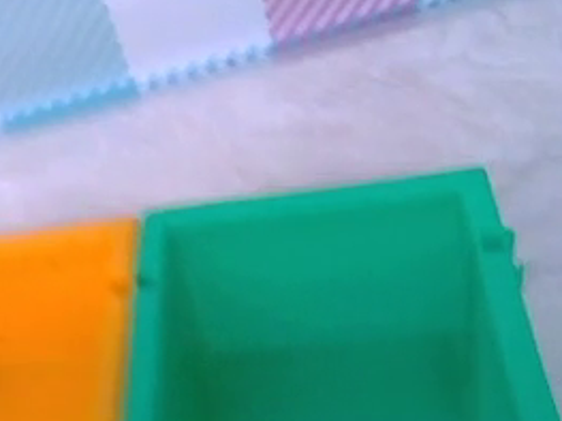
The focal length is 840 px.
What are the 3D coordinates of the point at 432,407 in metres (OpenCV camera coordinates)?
(0.055, 0.073, 0.322)

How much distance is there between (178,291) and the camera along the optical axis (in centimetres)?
30.8

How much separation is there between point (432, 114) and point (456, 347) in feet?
0.484

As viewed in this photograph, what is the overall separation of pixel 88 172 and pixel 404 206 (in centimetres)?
21.5

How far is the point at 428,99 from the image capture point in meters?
0.449

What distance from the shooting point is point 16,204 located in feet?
1.465

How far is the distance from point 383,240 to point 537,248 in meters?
0.096

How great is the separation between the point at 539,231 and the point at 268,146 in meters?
0.138

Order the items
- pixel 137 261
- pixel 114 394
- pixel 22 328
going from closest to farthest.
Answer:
pixel 114 394 → pixel 137 261 → pixel 22 328

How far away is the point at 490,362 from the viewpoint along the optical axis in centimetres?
27.1

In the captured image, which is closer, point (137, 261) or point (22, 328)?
point (137, 261)

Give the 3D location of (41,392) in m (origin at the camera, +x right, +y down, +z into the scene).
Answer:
(-0.103, 0.078, 0.348)

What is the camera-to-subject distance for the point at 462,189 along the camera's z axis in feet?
0.968

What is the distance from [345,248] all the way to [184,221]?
58 millimetres

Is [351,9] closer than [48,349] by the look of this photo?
No

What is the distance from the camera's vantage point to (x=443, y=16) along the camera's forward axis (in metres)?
0.496

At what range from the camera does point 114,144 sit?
46.7cm

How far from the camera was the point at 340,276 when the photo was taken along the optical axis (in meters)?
0.320

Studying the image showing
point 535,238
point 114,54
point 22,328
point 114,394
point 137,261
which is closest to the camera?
point 114,394

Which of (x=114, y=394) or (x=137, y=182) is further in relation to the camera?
(x=137, y=182)

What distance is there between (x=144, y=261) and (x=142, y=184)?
0.153m

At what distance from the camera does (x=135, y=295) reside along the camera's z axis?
282mm

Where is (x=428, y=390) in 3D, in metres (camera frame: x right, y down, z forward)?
(0.055, 0.068, 0.327)
